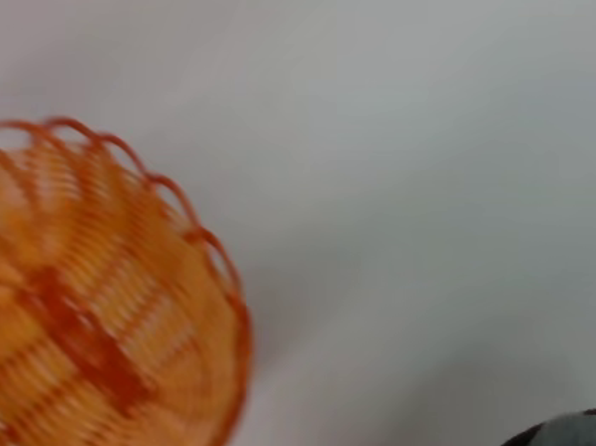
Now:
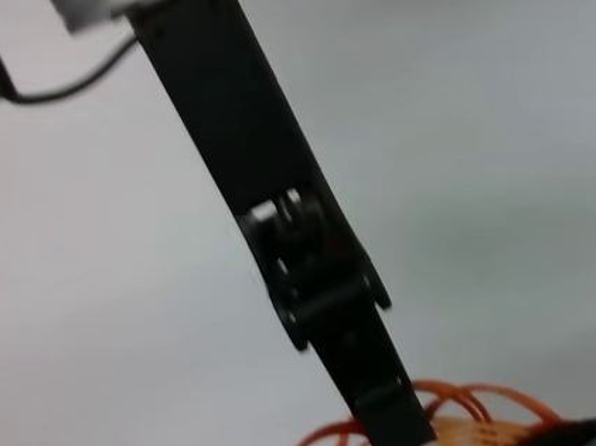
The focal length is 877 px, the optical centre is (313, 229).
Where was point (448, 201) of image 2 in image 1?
[48, 60]
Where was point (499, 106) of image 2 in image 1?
out of view
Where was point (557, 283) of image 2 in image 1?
[149, 92]
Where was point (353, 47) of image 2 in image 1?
out of view
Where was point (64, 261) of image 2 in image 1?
out of view
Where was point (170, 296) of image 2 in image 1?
out of view
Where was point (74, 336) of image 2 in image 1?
out of view
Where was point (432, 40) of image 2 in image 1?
out of view
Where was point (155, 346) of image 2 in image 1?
out of view
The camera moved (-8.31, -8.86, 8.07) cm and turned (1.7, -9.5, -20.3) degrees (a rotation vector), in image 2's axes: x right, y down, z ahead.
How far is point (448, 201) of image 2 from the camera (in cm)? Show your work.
Same point in image 1: (48, 60)
Lens distortion: small
Without the rotation = (48, 60) rotated by (-1.7, 9.5, 20.3) degrees = (266, 37)
Disparity in x = 266 - 448 = -182 px
Pixels from centre = 266 - 313 = -47 px
Depth = (focal length · move right - pixels from centre · move ahead) / disparity = (877 · (-8.31) - (-47) · 8.07) / (-182) = (-7287.87 - (-379.29)) / (-182) = -6908.58 / (-182) = 38.0 cm
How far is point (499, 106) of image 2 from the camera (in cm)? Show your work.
Same point in image 1: out of view, so can't triangulate
Estimated depth ≈ 39.7 cm
